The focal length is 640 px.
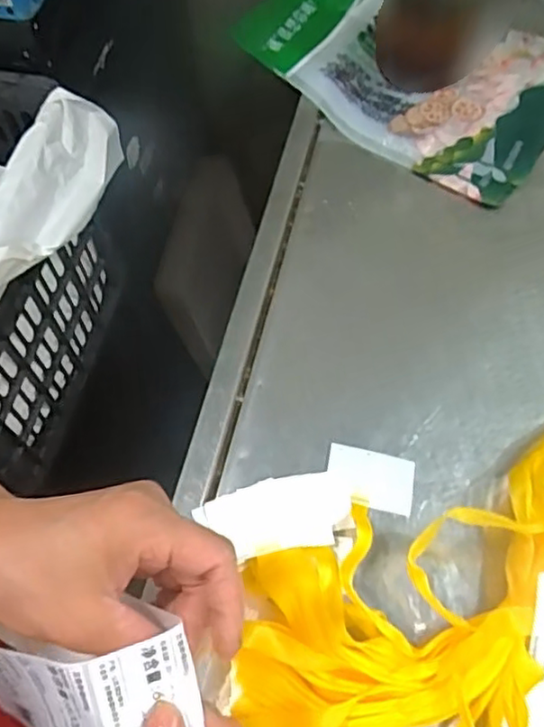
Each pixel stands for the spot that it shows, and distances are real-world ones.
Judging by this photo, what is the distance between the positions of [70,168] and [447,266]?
33.2cm

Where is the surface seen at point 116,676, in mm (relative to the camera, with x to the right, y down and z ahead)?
(-62, 124, 251)

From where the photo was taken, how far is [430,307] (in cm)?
51.6

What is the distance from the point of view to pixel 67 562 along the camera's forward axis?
25.3cm

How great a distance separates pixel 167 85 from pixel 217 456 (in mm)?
648

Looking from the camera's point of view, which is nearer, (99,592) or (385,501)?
(99,592)

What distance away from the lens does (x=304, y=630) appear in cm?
36.5

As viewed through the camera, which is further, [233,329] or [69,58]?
[69,58]

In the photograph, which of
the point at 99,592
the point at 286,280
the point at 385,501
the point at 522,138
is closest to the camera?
the point at 99,592

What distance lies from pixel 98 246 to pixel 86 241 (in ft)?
0.175

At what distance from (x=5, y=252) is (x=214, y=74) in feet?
1.829

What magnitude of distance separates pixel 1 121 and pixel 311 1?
32.9cm

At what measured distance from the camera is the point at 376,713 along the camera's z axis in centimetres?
35.1

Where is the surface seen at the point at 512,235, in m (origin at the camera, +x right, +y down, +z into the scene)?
(0.200, -0.107, 0.542)

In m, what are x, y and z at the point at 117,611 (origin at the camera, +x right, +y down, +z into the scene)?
(-0.064, 0.102, 0.261)

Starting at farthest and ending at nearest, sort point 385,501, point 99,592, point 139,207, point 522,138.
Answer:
point 139,207 → point 522,138 → point 385,501 → point 99,592

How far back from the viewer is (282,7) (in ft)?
2.038

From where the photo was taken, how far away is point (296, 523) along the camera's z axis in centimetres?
41.6

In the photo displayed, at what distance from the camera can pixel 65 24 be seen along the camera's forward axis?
604 millimetres

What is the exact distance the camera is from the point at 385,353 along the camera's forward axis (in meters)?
0.496

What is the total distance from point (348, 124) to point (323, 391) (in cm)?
26.7

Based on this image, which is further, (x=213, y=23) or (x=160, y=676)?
(x=213, y=23)

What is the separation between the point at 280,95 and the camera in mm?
935
